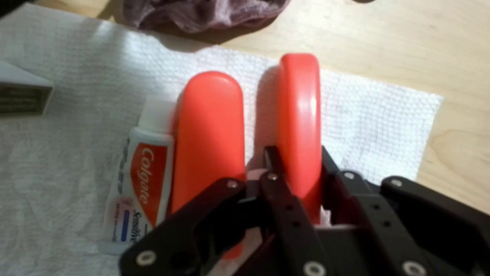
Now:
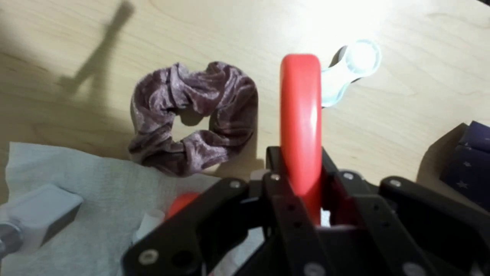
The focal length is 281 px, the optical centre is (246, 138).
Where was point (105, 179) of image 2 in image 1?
[86, 54]
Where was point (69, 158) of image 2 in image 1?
[30, 21]
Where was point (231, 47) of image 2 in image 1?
out of view
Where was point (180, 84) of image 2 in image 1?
out of view
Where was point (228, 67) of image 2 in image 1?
out of view
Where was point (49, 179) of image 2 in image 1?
[1, 54]
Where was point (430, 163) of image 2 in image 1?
out of view
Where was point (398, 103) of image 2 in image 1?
out of view
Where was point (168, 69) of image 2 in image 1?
out of view
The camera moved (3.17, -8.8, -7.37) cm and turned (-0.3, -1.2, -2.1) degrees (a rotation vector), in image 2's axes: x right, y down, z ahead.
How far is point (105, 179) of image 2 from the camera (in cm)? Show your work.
Match in image 1: (86, 54)
Lens distortion: small
Corrected for the turn = (86, 54) rotated by (0.3, 1.2, 2.1) degrees = (97, 48)
Shift in y = 48 − 179 = -131 px
Pixels from centre = 48 − 138 = -90 px
Depth = (focal length × move down − pixels from centre × move ahead) ÷ shift = (281 × (-8.8) − (-90) × (-7.37)) ÷ (-131) = (-2472.8 − 663.3) ÷ (-131) = -3136.1 ÷ (-131) = 23.9 cm
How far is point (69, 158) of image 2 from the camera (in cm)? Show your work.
Match in image 1: (30, 21)
Lens distortion: small
Corrected for the turn = (30, 21) rotated by (0.3, 1.2, 2.1) degrees = (43, 13)
Shift in y = 13 − 158 = -145 px
Pixels from centre = 13 − 138 = -125 px
Depth = (focal length × move down − pixels from centre × move ahead) ÷ shift = (281 × (-8.8) − (-125) × (-7.37)) ÷ (-145) = (-2472.8 − 921.25) ÷ (-145) = -3394.05 ÷ (-145) = 23.4 cm
